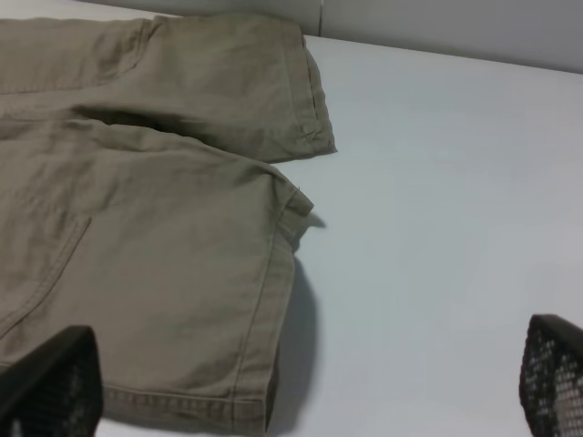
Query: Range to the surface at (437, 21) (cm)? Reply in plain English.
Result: Around 64.4 cm.
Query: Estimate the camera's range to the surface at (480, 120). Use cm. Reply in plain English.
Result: About 58.1 cm from the camera.
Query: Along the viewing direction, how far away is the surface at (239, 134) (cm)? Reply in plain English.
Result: Approximately 53.4 cm.
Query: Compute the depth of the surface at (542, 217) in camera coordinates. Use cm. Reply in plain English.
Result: Close to 49.6 cm.
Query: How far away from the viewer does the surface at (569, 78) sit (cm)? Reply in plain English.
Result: 63.8 cm, roughly.
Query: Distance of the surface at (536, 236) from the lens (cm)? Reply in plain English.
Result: About 48.1 cm.
